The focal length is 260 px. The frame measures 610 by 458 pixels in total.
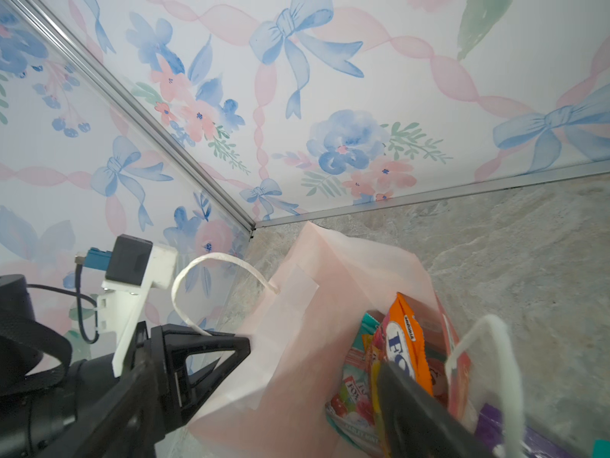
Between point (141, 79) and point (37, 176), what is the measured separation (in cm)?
27.5

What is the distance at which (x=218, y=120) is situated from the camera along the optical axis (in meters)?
0.555

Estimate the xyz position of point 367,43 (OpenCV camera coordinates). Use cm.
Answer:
(8.8, -25.5, 39.5)

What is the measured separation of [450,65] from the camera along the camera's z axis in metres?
0.398

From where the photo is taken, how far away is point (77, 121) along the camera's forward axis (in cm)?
47.0

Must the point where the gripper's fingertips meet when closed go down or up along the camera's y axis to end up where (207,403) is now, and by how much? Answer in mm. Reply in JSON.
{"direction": "down", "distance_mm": 94}

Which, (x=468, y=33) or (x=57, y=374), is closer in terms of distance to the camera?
(x=57, y=374)

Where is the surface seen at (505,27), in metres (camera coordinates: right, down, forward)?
(0.243, -0.232, 0.358)

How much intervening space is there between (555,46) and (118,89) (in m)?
0.746

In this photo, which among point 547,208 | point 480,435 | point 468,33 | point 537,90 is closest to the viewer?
point 480,435

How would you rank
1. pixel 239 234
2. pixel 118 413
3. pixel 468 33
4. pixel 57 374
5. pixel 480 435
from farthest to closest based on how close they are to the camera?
1. pixel 239 234
2. pixel 468 33
3. pixel 480 435
4. pixel 57 374
5. pixel 118 413

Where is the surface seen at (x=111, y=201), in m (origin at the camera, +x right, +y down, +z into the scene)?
(-0.428, -0.057, 0.508)

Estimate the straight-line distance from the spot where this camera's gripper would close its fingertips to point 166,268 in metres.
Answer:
0.135

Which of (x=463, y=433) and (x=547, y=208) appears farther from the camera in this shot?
(x=547, y=208)

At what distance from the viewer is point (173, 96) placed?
0.530 metres

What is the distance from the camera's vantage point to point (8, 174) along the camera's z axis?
0.373 metres

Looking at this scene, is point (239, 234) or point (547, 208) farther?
point (239, 234)

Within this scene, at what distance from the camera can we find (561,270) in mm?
386

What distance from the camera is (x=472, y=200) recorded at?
1.632ft

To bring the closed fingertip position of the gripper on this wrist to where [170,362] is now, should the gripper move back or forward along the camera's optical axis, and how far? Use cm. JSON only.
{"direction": "forward", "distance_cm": 9.5}

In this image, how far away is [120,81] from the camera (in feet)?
1.721

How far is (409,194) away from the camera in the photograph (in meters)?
0.584

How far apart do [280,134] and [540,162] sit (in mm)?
450

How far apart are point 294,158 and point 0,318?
530 mm

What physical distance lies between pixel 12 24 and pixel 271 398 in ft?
2.423

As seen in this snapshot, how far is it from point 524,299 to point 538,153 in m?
0.231

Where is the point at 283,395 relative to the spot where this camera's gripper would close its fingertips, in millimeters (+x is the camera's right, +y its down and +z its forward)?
(-10, 118, 183)
